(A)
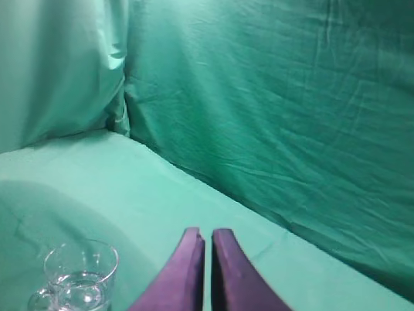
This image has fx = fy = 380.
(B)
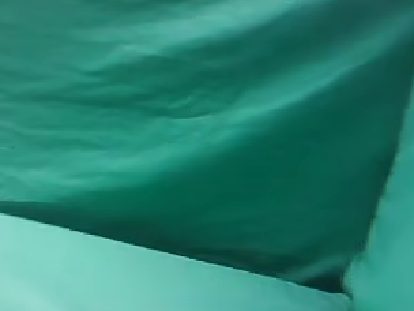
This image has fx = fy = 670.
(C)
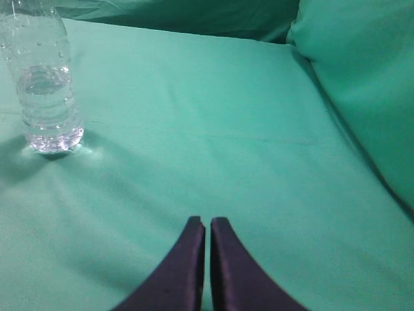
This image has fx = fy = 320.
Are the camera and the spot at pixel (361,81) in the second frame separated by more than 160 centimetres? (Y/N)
N
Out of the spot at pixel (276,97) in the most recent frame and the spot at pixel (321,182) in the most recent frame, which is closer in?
the spot at pixel (321,182) in the most recent frame
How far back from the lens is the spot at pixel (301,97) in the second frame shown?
68.1 centimetres
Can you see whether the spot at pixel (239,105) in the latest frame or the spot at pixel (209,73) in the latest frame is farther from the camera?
the spot at pixel (209,73) in the latest frame
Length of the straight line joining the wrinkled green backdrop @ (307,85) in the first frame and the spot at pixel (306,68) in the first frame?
2.9 centimetres
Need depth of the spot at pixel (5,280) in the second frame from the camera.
63.1 centimetres
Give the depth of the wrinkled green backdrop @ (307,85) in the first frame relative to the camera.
66.0 centimetres
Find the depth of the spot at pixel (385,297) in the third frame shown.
24.7 centimetres
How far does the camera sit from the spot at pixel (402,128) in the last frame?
31.5 centimetres
